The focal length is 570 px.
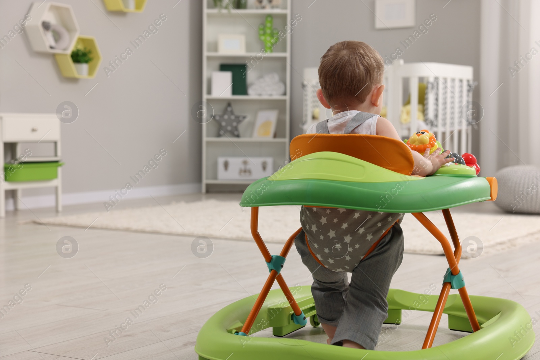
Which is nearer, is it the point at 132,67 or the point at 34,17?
the point at 34,17

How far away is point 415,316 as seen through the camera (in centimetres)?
132

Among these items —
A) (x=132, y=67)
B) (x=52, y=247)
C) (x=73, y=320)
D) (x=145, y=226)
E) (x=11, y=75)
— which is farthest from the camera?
(x=132, y=67)

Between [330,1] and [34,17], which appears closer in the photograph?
[34,17]

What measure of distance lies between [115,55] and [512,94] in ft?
9.17

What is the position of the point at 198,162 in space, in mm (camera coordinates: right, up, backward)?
(-630, 154, -5051)

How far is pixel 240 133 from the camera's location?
16.4 ft

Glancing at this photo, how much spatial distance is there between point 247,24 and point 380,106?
408 centimetres

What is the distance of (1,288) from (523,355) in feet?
4.29

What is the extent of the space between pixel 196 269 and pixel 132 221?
3.77ft

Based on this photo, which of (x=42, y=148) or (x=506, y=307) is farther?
(x=42, y=148)

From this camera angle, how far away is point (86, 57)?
382 cm

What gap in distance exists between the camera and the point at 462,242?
2232mm

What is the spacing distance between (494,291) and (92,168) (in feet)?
10.3

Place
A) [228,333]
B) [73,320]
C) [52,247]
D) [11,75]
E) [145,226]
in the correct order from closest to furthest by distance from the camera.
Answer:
[228,333]
[73,320]
[52,247]
[145,226]
[11,75]

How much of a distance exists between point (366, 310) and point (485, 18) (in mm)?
3504

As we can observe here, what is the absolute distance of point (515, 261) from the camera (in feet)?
6.43

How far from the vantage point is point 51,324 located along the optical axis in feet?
4.15

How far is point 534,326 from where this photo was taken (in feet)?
4.04

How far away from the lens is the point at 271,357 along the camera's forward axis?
90 cm

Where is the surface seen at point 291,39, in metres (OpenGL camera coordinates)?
(0.19, 1.24, -5.06)

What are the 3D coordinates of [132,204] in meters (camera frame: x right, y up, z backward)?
(-0.93, -0.16, -3.89)

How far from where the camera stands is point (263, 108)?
5.02m
